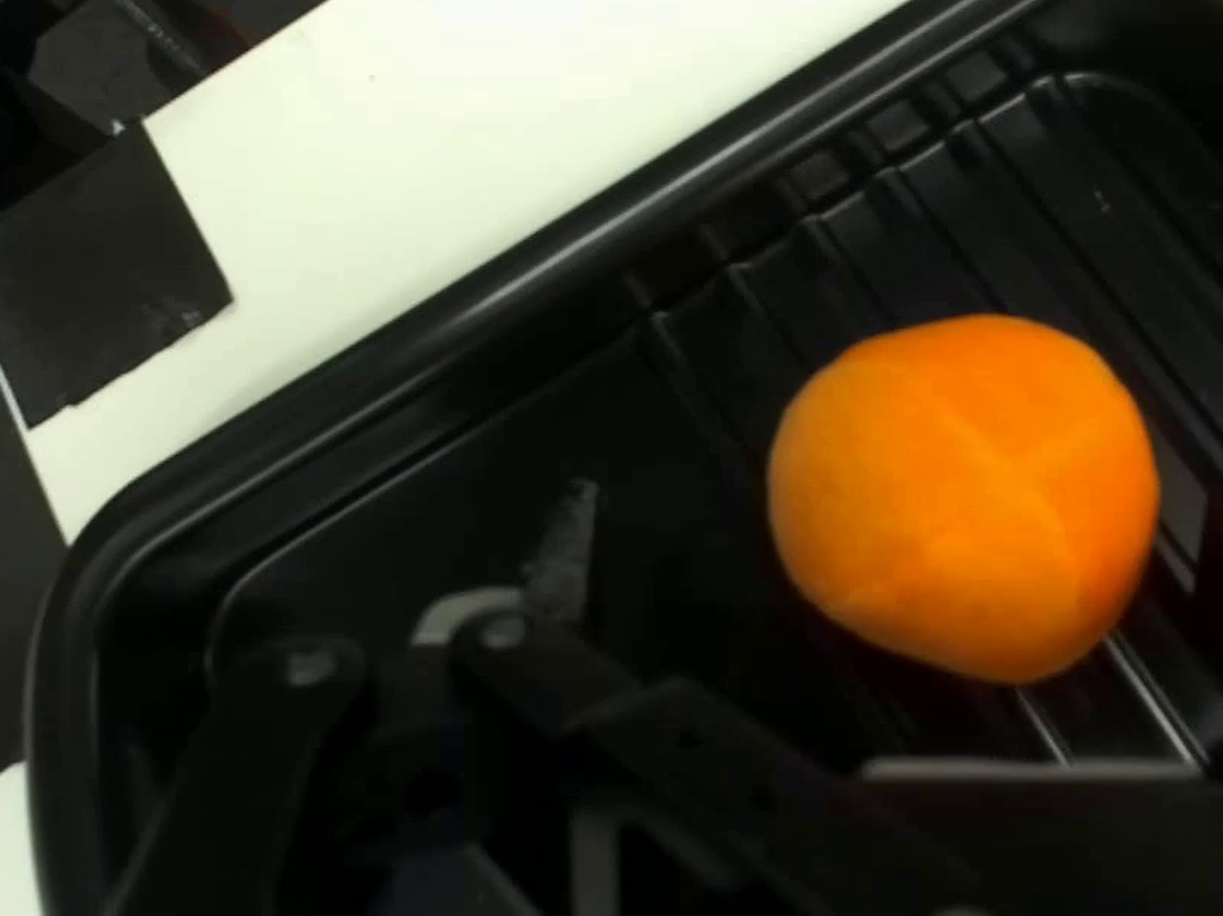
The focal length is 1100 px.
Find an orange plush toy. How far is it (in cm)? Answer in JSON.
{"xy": [963, 490], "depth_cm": 14.8}
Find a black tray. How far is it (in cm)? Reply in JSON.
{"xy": [1132, 147], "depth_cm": 20.0}
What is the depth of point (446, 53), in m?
0.228
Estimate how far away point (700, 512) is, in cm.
19.6
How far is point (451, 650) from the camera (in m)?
0.114
